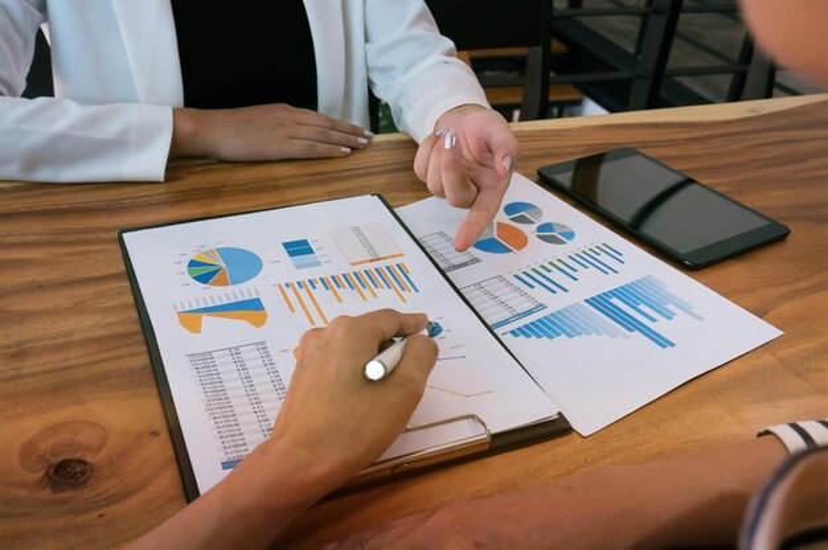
* **farther one between the clipboard @ (381, 468) and the point at (126, 177):** The point at (126, 177)
* **measured depth of the black tablet @ (663, 206):** 95cm
* **nearer of the black clipboard clip @ (429, 452) and the document with charts @ (291, 291):** The black clipboard clip
